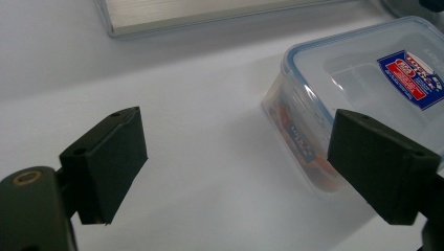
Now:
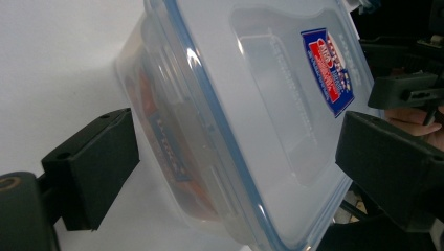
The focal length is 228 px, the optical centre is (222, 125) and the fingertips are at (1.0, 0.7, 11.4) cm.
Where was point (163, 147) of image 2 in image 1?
[296, 143]
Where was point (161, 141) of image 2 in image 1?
[295, 139]
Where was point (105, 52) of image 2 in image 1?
[255, 99]
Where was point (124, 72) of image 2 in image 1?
[268, 107]
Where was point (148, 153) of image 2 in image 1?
[285, 152]
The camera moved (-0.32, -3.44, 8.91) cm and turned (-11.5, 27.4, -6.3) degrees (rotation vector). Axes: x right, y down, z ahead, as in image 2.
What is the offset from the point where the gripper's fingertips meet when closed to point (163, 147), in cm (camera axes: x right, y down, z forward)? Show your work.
Same point in image 1: (296, 143)
Lens distortion: small
Corrected for the turn = (296, 143) rotated by (11.5, -27.4, 6.3) degrees = (184, 98)
Shift in y = 98 - 147 = -49 px
Pixels from centre = 98 - 125 = -27 px
Depth = (focal length * move down - pixels from centre * move ahead) / shift = (228 * (-3.44) - (-27) * 8.91) / (-49) = (-784.32 - (-240.57)) / (-49) = -543.75 / (-49) = 11.1 cm
Right of the camera = (x - centre x) * depth / focal length = (163 - 222) * 11.1 / 228 = -2.9 cm
Down from the camera = (y - centre y) * depth / focal length = (147 - 125) * 11.1 / 228 = 1.1 cm
From the fingertips = (right, down, depth) - fingertips = (-2.9, 1.1, 11.1) - (1.0, 0.7, 11.4) = (-3.9, 0.4, -0.3) cm
Between the fingers? maybe
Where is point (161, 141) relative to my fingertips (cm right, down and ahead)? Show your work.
Same point in image 1: (295, 139)
Lens distortion: small
Corrected for the turn = (295, 139) rotated by (11.5, -27.4, 6.3) degrees = (184, 94)
Shift in y = 94 - 141 = -47 px
Pixels from centre = 94 - 125 = -31 px
Depth = (focal length * move down - pixels from centre * move ahead) / shift = (228 * (-3.44) - (-31) * 8.91) / (-47) = (-784.32 - (-276.21)) / (-47) = -508.11 / (-47) = 10.8 cm
Right of the camera = (x - centre x) * depth / focal length = (161 - 222) * 10.8 / 228 = -2.9 cm
Down from the camera = (y - centre y) * depth / focal length = (141 - 125) * 10.8 / 228 = 0.8 cm
From the fingertips = (right, down, depth) - fingertips = (-2.9, 0.8, 10.8) - (1.0, 0.7, 11.4) = (-3.9, 0.1, -0.6) cm
Between the fingers? maybe
